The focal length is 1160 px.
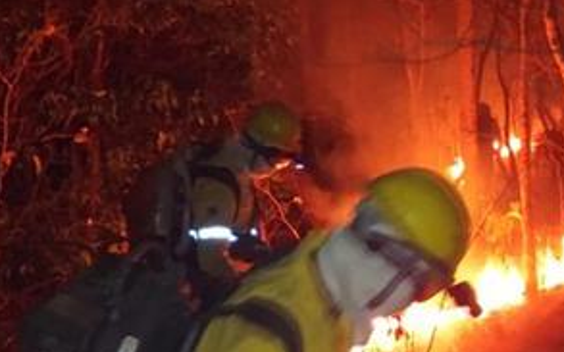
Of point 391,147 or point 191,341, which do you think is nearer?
point 191,341

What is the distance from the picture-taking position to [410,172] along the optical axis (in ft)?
9.17

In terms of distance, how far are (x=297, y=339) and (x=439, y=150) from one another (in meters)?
10.5

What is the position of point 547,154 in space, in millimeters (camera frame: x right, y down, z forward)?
(2975, -244, 12864)

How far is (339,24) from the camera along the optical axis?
14951 mm

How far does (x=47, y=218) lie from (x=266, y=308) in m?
4.79

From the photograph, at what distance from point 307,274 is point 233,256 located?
198cm

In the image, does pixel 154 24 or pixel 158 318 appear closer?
pixel 158 318

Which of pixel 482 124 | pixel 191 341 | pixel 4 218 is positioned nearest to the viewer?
pixel 191 341

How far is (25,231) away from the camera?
23.2ft

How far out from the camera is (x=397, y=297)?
2.76 metres

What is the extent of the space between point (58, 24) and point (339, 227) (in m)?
5.09

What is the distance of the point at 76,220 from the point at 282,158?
2.04 metres

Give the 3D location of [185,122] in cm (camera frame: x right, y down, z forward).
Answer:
(-67, -38, 830)

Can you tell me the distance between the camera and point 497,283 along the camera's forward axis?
12.0 m

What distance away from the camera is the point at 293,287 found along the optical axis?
2.67m

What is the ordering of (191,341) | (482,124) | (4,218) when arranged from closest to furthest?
1. (191,341)
2. (4,218)
3. (482,124)

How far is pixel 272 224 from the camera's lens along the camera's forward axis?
841 cm

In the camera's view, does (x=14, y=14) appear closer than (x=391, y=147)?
Yes

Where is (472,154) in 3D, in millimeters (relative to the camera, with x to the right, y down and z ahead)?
(2016, -228, 12225)

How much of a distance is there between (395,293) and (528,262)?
9527 mm

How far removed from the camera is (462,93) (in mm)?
12563

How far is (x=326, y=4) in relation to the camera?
48.6 feet
